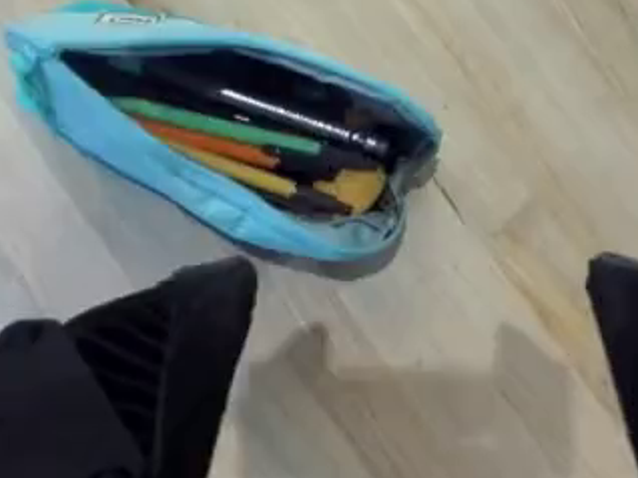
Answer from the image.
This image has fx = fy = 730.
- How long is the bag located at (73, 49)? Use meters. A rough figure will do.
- 0.22 m
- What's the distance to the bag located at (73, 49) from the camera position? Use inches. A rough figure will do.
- 14 in
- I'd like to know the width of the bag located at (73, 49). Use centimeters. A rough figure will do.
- 9 cm
